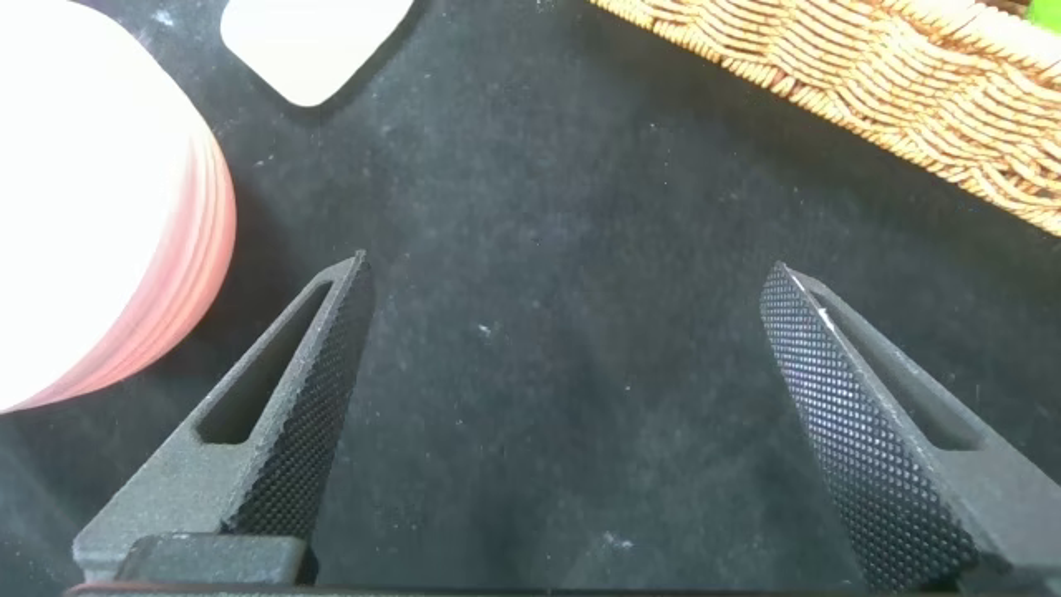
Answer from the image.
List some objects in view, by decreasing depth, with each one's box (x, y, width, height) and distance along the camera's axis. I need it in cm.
white plastic object: [220, 0, 193, 108], 25.1 cm
wicker basket: [590, 0, 471, 235], 16.2 cm

